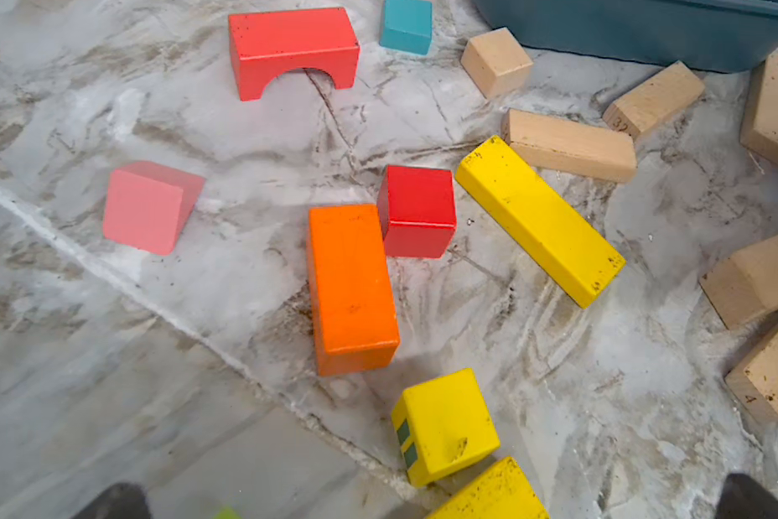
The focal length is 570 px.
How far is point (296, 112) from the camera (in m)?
0.282
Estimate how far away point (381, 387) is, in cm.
22.6
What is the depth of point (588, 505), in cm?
22.4
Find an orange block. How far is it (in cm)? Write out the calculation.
Location: (351, 288)
Endpoints: (310, 292), (391, 283)
Size in pixels = √((391 − 310)² + (292 − 283)²) = 81 px
True size ≈ 3.0 cm
Depth = focal length × true size ÷ size in pixels = 570 × 3.0 ÷ 81 = 21.1 cm
